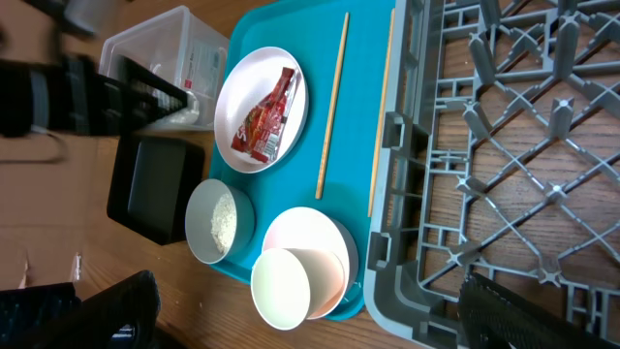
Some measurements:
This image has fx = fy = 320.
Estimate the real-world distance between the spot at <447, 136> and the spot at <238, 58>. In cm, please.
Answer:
36.7 cm
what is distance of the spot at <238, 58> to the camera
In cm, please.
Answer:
52.6 cm
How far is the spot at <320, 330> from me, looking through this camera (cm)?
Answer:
37.5 cm
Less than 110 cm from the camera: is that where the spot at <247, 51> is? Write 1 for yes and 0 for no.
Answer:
1
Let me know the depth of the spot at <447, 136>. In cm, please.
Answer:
31.1 cm
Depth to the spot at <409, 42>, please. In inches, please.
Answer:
10.2 in
